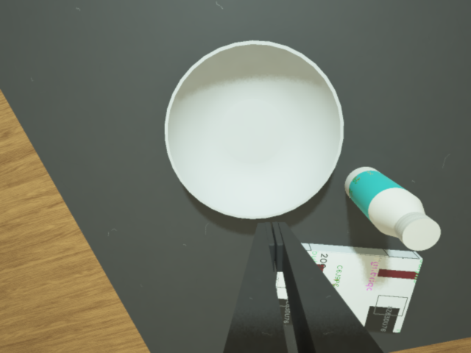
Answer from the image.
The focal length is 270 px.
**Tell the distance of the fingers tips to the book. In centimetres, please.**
32.5

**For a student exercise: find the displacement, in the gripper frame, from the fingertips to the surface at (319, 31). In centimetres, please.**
7.0 right, 10.9 up and 23.1 forward

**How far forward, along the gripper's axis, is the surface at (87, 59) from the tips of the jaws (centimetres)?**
23.9

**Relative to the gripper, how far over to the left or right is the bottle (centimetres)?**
12.5 right

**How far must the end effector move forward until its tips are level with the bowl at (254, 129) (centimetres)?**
22.7

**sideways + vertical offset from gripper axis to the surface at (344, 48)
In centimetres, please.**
9.8 right and 9.2 up

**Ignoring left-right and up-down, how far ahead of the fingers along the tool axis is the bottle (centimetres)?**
12.8

